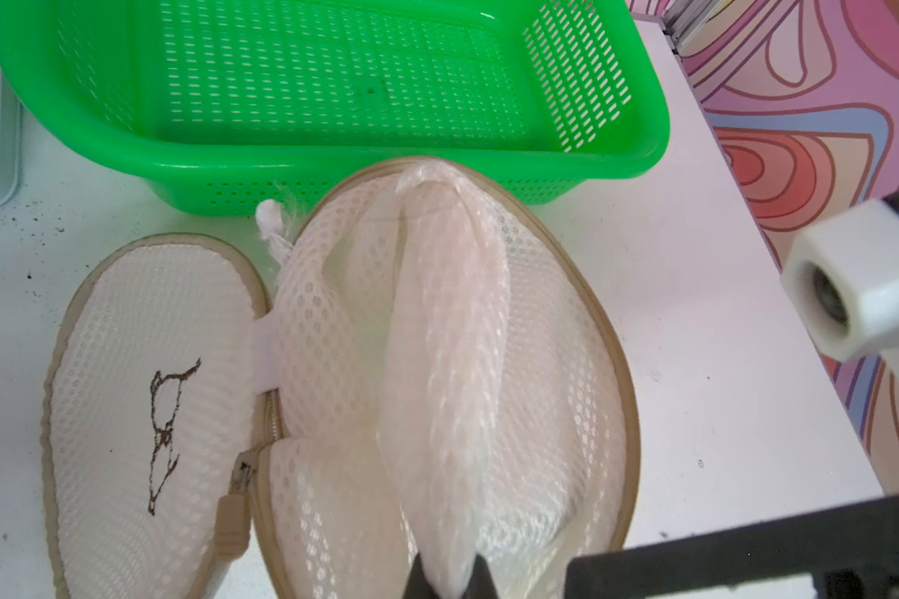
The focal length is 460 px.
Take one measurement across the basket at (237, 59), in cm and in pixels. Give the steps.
Physical size ≈ 37.5 cm
Opposite edges: (3, 68), (653, 68)
Size in the image = 653 - 3 = 650 px
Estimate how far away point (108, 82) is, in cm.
24.9
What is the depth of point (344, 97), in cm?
34.8
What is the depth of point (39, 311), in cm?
23.4
